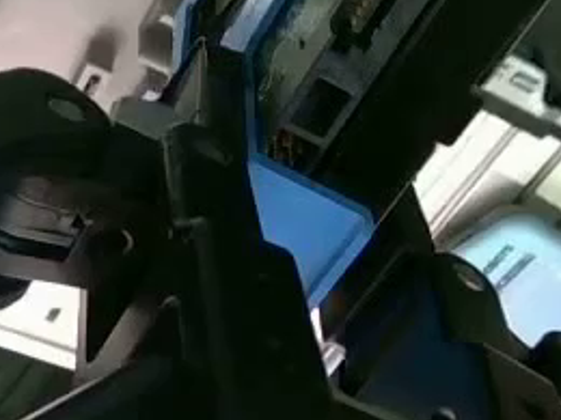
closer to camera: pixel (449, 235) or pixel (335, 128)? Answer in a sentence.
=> Pixel (335, 128) is closer to the camera.
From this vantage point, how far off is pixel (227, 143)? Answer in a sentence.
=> That's 121 mm.
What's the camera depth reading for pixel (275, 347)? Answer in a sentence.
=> It's roughly 86 mm from the lens.
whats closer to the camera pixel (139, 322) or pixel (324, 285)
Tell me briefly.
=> Looks like pixel (139, 322).
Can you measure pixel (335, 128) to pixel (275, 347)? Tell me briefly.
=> Around 54 mm, point to point.
